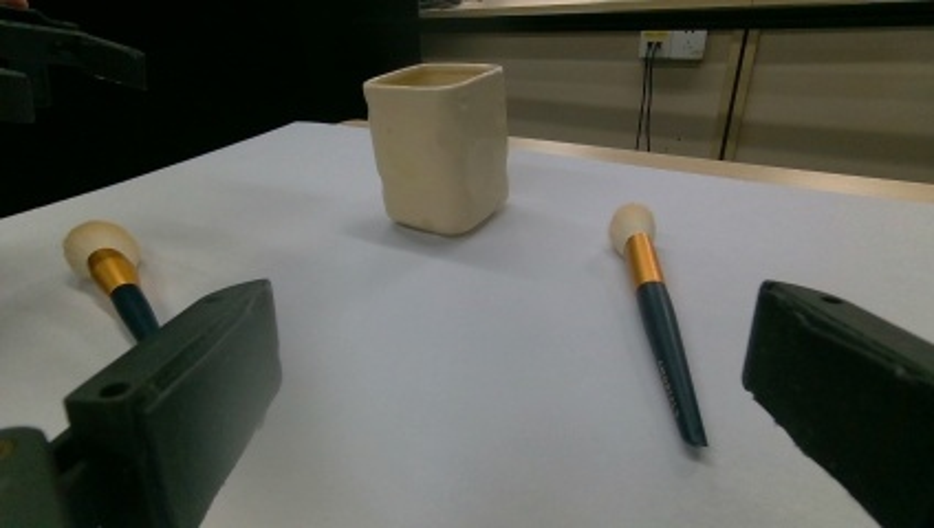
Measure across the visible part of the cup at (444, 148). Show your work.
Real size ≈ 9.8 cm
Edge pixels: (374, 153), (508, 145)
Size in the image = √((508 − 374)² + (153 − 145)²) = 134 px
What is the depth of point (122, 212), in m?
0.454
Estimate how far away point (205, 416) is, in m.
0.067
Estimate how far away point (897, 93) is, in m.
1.144
